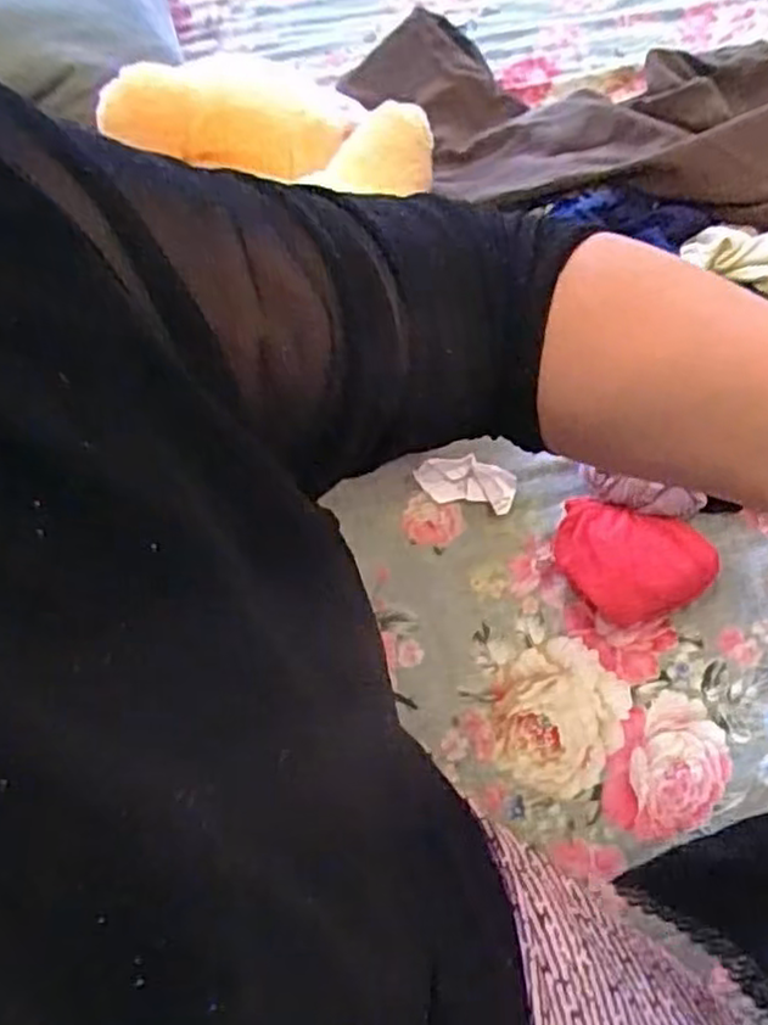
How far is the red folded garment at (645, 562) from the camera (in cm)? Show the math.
Edges: (554, 562), (720, 562)
Physical size ≈ 11.6 cm
Size in the image = 720 - 554 = 166 px
Focal length ≈ 840 px
Depth = focal length * physical size / size in the image = 840 * 11.6 / 166 = 58.7 cm
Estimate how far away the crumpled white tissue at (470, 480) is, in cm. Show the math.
Edges: (413, 470), (516, 491)
Physical size ≈ 8.1 cm
Size in the image = sqrt((516 - 413)^2 + (491 - 470)^2) = 105 px
Depth = focal length * physical size / size in the image = 840 * 8.1 / 105 = 64.8 cm
